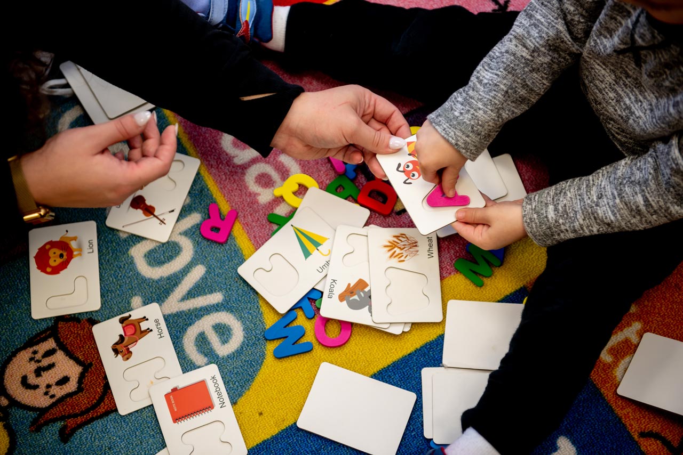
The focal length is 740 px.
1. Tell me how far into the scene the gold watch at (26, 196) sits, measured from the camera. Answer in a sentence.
It's 701 mm away.
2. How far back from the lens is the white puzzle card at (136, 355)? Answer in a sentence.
It's 779 mm away.
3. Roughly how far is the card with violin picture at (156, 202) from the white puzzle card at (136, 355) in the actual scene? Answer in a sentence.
I'd say 167 mm.
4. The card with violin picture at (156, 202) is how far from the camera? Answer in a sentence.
I'd say 822 mm.
